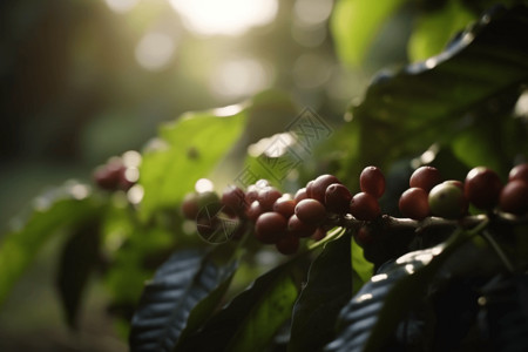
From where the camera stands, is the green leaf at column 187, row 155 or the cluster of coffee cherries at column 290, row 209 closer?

The cluster of coffee cherries

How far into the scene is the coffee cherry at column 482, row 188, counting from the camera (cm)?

About 26.1 centimeters

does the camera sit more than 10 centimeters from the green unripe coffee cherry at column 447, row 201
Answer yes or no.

Yes

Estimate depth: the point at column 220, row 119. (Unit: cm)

About 40.0 centimeters

